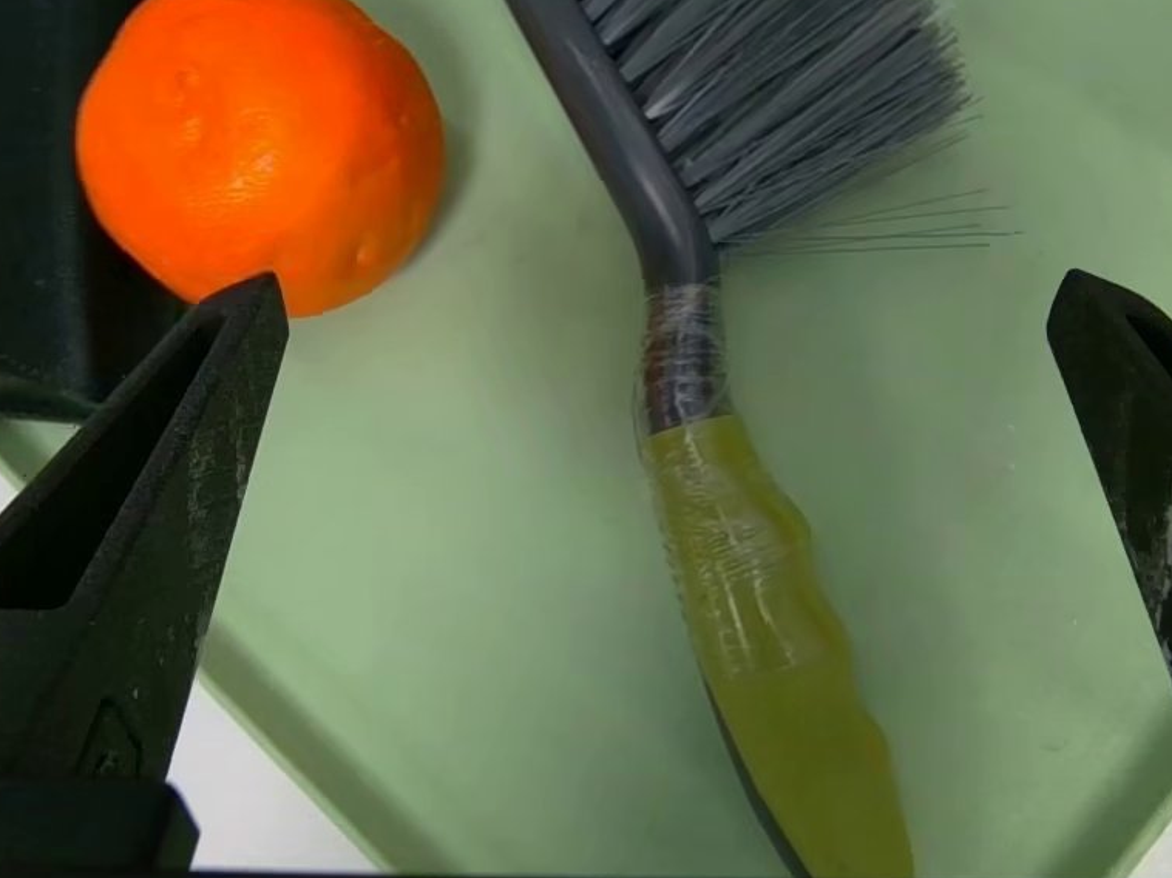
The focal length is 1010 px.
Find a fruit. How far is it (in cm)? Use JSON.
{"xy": [260, 133], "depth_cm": 18.7}
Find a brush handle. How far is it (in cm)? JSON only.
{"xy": [755, 557], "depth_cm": 19.1}
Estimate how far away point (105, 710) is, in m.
0.073
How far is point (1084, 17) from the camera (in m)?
0.220
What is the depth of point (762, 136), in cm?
20.3
